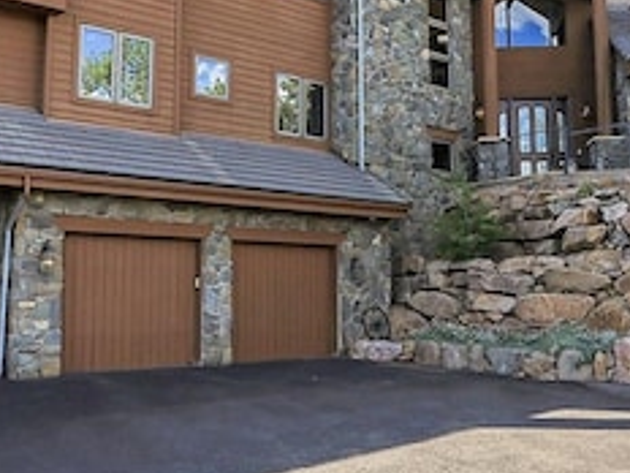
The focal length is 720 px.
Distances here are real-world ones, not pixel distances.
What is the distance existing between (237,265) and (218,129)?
9.05ft

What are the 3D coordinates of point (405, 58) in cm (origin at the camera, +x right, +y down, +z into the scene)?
(201, -397, 1576)

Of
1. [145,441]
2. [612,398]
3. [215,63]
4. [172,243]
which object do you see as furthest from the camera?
[215,63]

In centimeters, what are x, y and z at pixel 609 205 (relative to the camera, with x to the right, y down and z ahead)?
(539, -62, 1325)

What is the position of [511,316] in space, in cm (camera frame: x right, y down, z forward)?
(347, 137, 1286)

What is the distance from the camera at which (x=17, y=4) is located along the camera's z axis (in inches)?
423

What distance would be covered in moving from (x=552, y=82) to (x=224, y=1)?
892cm

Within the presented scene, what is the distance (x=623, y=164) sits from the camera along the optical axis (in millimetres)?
16964

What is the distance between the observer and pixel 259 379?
34.1 ft

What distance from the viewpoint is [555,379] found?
35.5ft

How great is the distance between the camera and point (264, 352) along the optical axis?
12489 mm

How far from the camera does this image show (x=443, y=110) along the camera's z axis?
16508mm

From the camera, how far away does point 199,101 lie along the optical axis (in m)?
13.2

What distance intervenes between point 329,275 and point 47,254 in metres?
5.27

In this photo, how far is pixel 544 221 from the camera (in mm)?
13724

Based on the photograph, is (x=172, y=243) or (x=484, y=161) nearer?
(x=172, y=243)

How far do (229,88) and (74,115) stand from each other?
10.9ft

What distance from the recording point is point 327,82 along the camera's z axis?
1516cm

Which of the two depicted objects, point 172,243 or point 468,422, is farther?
point 172,243

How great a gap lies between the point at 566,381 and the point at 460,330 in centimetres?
247

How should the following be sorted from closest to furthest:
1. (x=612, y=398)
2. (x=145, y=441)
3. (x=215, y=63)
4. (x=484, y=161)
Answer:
1. (x=145, y=441)
2. (x=612, y=398)
3. (x=215, y=63)
4. (x=484, y=161)

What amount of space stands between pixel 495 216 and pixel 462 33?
17.7 ft

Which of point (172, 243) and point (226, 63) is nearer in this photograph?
point (172, 243)
